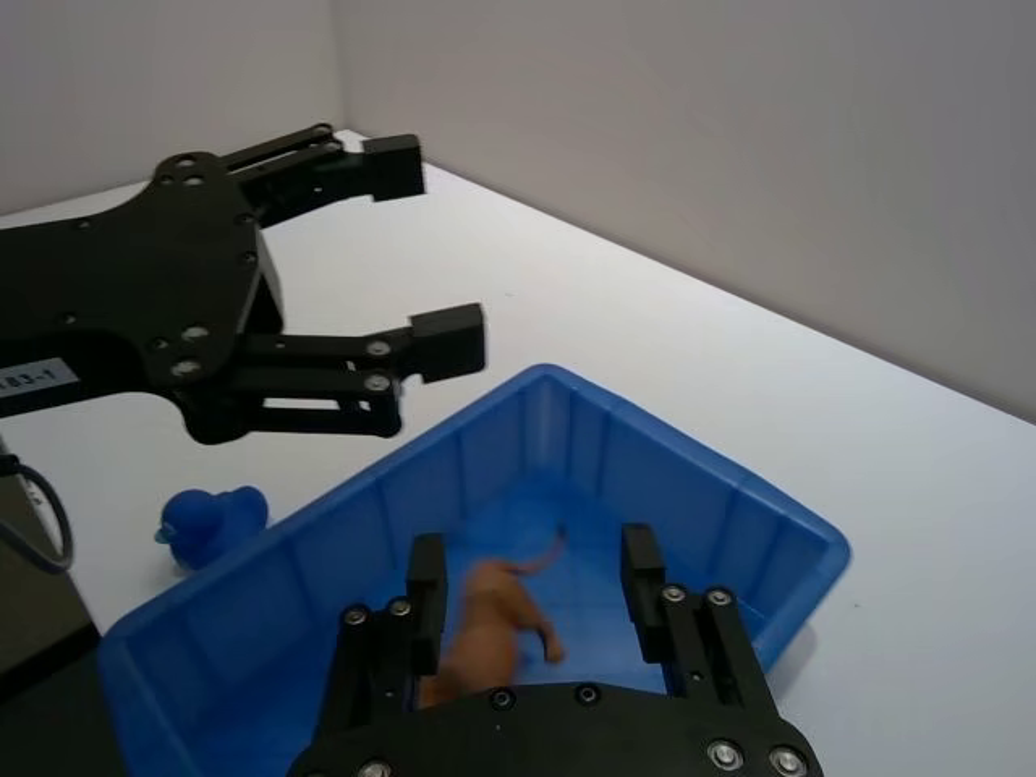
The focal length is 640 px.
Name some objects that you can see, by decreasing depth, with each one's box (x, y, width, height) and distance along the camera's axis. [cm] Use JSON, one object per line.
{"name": "blue rubber duck", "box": [155, 486, 114, 84], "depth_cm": 31.3}
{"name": "blue plastic bin", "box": [99, 366, 751, 411], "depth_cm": 26.6}

